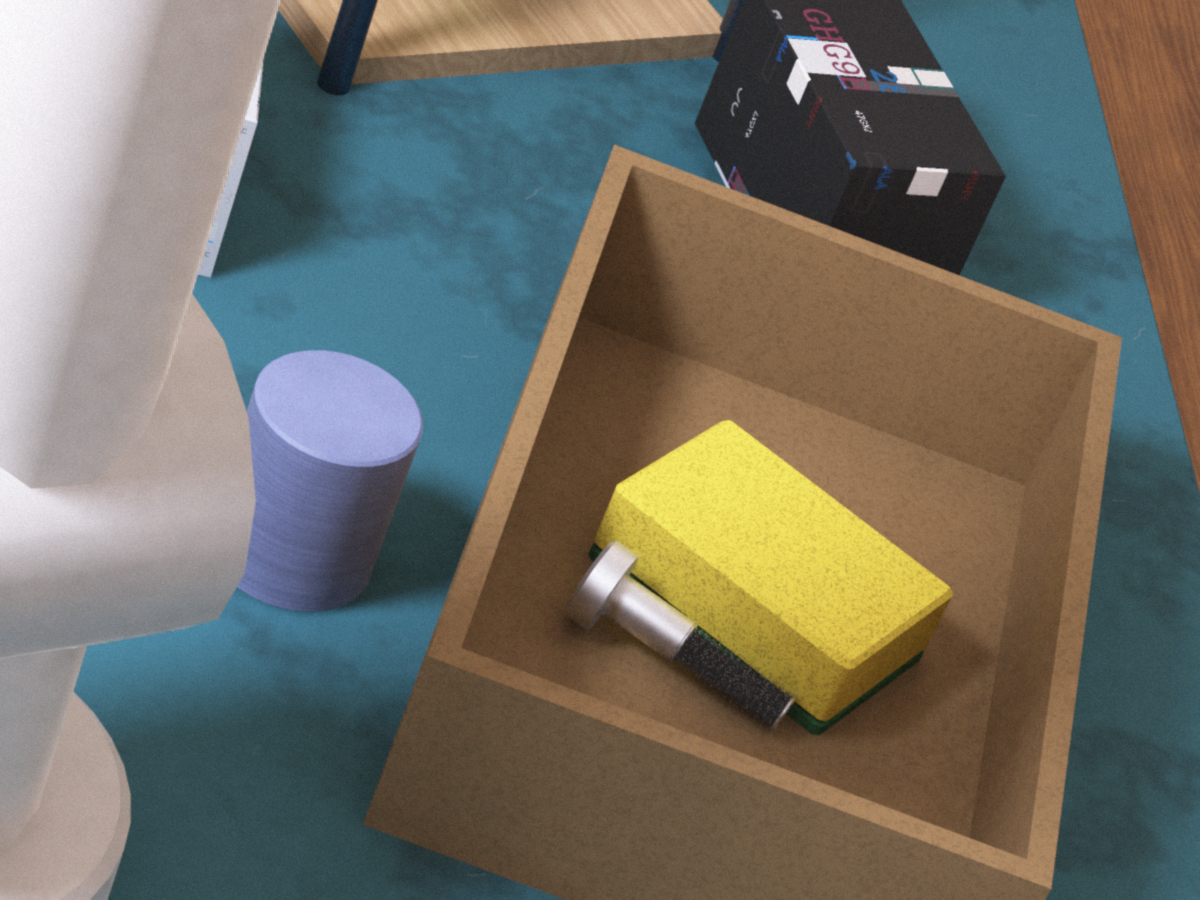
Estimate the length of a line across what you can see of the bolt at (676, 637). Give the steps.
Real span ~ 8.1 cm
Opposite edges: (586, 574), (785, 713)
Span in the image = sqrt((785 - 586)**2 + (713 - 574)**2) = 243 px
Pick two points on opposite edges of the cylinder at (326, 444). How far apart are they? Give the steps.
Real span ~ 8.6 cm
Opposite edges: (273, 605), (356, 357)
Span in the image = sqrt((356 - 273)**2 + (605 - 357)**2) = 262 px
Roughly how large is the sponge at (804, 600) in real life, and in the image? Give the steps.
Real span ~ 11.4 cm
Opposite edges: (639, 471), (899, 675)
Span in the image = sqrt((899 - 639)**2 + (675 - 471)**2) = 330 px
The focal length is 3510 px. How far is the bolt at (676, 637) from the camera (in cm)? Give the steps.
Distance from the camera = focal length * real span / span in the image = 3510 * 8.1 / 243 = 117.0 cm
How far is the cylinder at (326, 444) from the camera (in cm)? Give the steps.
Distance from the camera = focal length * real span / span in the image = 3510 * 8.6 / 262 = 115.2 cm
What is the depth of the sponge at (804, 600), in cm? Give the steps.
Distance from the camera = focal length * real span / span in the image = 3510 * 11.4 / 330 = 121.3 cm
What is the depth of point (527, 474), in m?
1.243
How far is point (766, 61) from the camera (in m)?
1.395
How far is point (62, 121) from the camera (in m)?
0.818
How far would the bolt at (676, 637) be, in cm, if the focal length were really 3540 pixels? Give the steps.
Distance from the camera = focal length * real span / span in the image = 3540 * 8.1 / 243 = 118.0 cm
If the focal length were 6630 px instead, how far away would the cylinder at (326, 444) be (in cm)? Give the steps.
Distance from the camera = focal length * real span / span in the image = 6630 * 8.6 / 262 = 217.6 cm
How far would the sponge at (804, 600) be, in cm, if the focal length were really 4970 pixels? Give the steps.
Distance from the camera = focal length * real span / span in the image = 4970 * 11.4 / 330 = 171.7 cm
